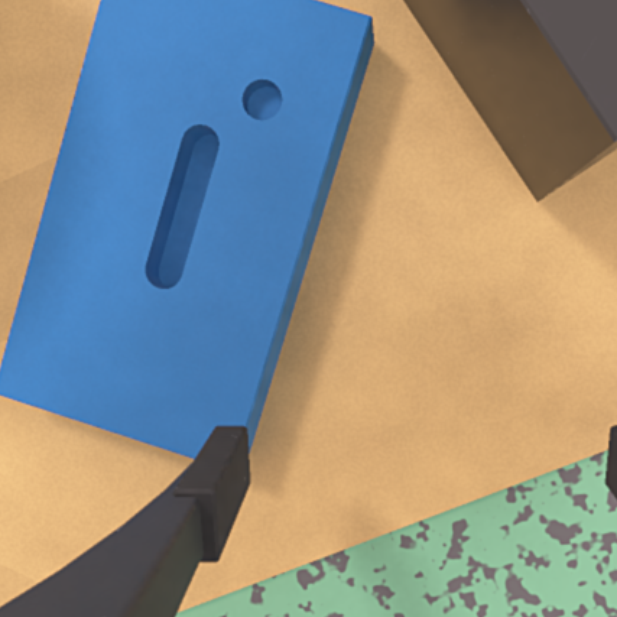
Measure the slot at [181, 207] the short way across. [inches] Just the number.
0.3
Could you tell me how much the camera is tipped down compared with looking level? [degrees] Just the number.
82
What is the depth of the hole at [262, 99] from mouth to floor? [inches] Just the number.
0.2
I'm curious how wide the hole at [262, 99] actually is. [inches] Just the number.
0.4
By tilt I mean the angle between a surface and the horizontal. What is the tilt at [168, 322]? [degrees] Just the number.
0
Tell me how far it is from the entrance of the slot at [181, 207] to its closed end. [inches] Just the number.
0.3
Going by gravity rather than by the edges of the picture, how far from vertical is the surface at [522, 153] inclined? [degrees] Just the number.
0
